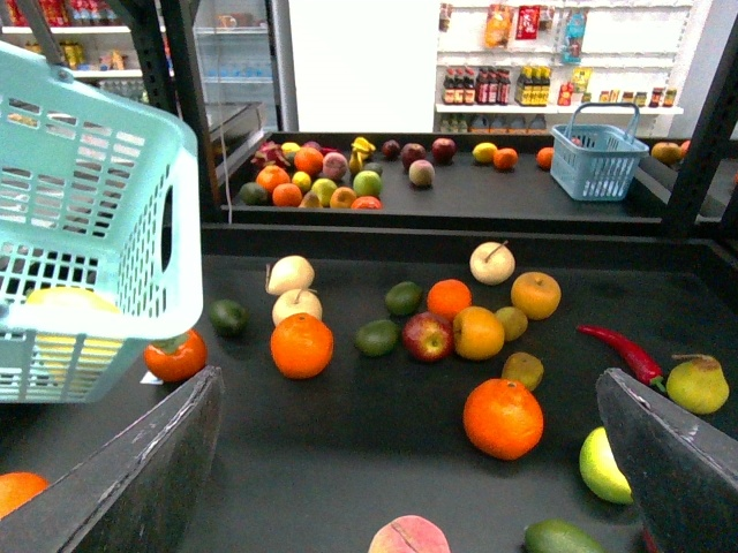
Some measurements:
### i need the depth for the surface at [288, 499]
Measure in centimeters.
54.3 centimeters

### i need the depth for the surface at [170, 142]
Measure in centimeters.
47.4 centimeters

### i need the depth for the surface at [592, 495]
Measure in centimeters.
53.9 centimeters

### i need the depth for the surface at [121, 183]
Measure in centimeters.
52.0 centimeters

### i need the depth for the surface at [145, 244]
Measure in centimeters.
47.4 centimeters

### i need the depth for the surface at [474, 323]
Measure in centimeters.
72.6 centimeters

